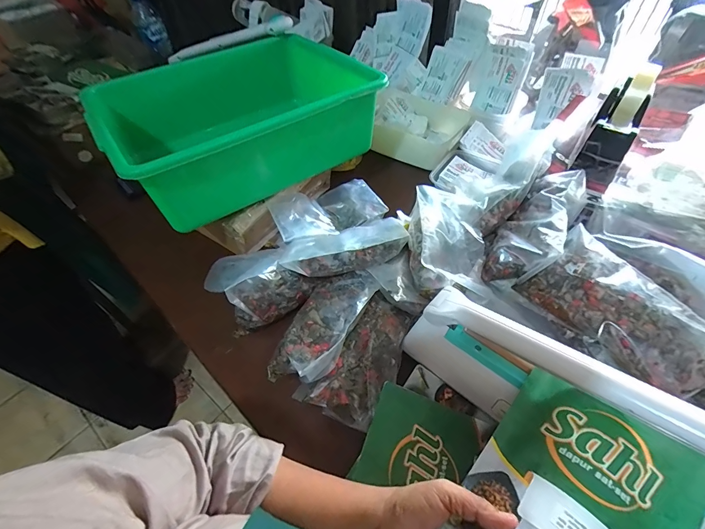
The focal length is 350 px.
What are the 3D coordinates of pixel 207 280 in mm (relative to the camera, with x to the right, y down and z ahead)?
(-196, 22, 478)

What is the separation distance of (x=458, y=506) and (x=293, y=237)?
38.7cm

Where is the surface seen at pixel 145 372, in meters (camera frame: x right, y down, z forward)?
(-0.755, 0.393, 1.288)

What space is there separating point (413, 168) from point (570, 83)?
327 millimetres

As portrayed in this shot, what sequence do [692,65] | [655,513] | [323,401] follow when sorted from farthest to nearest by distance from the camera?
[692,65]
[323,401]
[655,513]

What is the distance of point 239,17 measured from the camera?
1061 millimetres

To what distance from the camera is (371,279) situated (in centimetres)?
49.7

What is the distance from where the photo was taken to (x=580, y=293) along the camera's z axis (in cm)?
38.9

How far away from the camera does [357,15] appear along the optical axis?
1.003 m

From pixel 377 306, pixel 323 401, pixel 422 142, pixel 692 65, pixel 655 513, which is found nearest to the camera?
pixel 655 513

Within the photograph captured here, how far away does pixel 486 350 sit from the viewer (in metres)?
0.384

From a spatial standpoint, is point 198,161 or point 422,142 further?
point 422,142

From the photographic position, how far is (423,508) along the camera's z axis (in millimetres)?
278

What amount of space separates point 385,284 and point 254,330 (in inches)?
7.66

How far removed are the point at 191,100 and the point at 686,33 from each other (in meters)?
2.632

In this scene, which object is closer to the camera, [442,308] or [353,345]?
[442,308]

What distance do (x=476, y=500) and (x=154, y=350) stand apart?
50.92 inches

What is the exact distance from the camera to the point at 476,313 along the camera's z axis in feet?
1.211

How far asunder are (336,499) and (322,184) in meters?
0.509

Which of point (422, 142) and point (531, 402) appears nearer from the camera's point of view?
point (531, 402)

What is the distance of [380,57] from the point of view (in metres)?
0.892

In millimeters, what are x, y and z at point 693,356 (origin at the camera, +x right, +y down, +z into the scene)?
(324, 87, 336)

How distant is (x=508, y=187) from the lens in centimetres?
47.9
